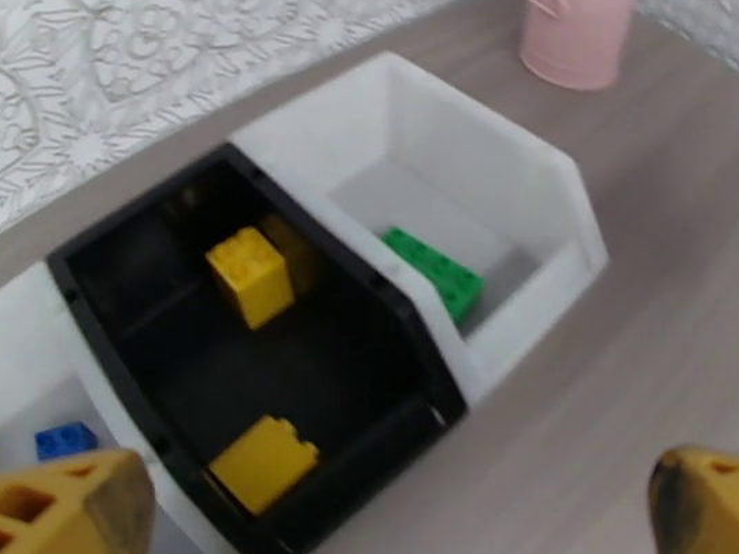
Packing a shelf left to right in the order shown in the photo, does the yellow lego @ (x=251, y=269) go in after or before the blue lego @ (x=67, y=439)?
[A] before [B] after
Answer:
B
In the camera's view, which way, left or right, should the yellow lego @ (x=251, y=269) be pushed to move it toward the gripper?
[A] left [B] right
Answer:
B
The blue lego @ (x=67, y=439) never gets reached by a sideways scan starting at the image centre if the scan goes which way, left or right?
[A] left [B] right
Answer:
B
